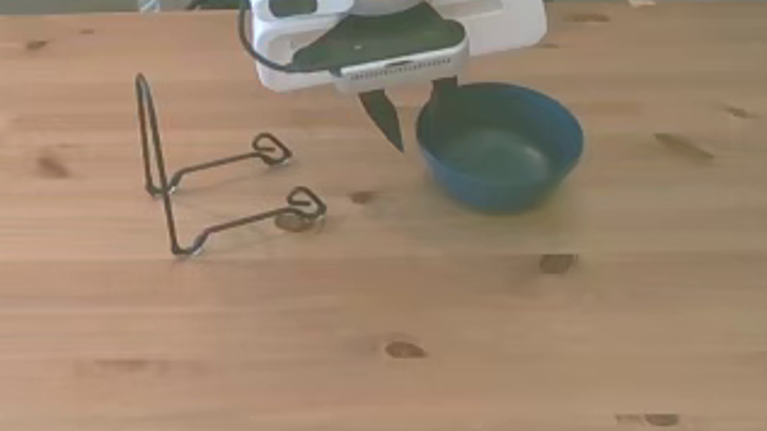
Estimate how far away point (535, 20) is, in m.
0.628
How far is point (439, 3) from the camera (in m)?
0.622
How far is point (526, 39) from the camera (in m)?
0.640
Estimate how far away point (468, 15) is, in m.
0.626
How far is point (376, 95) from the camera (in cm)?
69.1
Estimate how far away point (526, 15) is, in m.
0.625
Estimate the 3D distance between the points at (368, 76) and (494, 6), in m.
0.103
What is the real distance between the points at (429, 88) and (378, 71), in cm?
4.2
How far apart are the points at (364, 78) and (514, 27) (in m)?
0.110
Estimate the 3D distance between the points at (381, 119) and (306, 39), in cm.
10.4
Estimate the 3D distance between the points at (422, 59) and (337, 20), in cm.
6.9
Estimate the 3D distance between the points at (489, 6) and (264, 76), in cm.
16.0
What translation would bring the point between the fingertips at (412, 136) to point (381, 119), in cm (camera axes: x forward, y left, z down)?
-3.0, 2.9, -1.4
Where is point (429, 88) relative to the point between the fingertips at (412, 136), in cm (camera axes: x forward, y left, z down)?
-5.5, -0.3, -3.8
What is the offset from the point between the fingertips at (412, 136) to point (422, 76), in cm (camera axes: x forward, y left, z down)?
-6.3, 0.4, -4.7
